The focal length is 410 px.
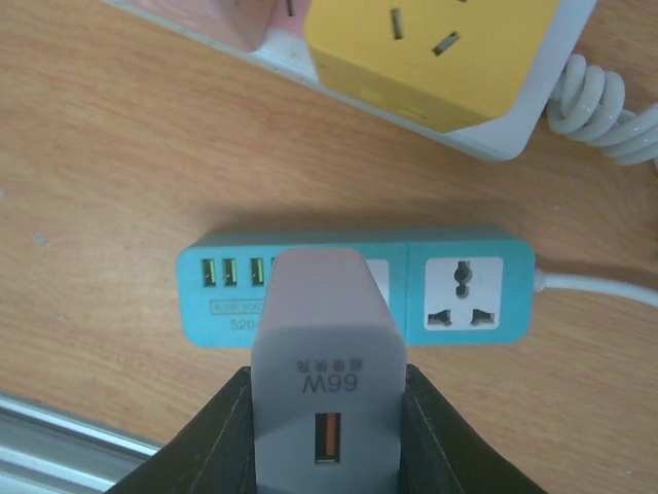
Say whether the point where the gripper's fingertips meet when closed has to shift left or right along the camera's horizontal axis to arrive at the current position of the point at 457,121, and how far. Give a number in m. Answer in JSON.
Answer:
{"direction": "right", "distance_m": 0.041}

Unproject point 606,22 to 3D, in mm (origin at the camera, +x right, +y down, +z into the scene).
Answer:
(126, -100, 180)

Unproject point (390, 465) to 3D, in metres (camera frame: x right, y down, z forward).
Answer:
(0.013, 0.044, 0.080)

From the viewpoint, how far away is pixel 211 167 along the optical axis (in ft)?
0.654

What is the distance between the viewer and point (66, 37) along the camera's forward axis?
18.8cm

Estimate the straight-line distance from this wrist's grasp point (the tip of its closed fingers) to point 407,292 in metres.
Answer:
0.091

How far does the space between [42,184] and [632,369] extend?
325 mm

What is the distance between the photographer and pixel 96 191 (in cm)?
20.4

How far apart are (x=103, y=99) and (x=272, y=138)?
0.084 metres

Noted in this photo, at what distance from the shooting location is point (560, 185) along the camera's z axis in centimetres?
19.6

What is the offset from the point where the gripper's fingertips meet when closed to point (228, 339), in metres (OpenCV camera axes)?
(-0.045, 0.010, 0.090)

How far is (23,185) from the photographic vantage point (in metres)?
0.204

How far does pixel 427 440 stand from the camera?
0.066 meters

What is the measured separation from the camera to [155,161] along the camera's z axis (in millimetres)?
199

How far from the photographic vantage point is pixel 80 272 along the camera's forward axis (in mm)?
213

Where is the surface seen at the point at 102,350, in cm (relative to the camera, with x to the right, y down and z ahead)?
(-12.4, 5.9, 22.2)

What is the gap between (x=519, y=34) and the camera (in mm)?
101

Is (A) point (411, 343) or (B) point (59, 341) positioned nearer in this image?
(A) point (411, 343)

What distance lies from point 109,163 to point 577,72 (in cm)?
21.5

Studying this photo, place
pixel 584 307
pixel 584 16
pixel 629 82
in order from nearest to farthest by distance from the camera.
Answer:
pixel 584 16 < pixel 629 82 < pixel 584 307

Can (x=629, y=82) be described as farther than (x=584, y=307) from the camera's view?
No

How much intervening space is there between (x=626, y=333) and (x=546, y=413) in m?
0.060

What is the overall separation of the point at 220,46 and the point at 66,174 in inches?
4.04

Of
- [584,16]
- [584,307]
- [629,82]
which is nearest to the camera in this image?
[584,16]

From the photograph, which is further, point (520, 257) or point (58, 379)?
point (58, 379)

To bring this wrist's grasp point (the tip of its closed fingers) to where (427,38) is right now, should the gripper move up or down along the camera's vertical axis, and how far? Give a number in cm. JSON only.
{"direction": "up", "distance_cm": 8.6}

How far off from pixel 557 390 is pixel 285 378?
205mm
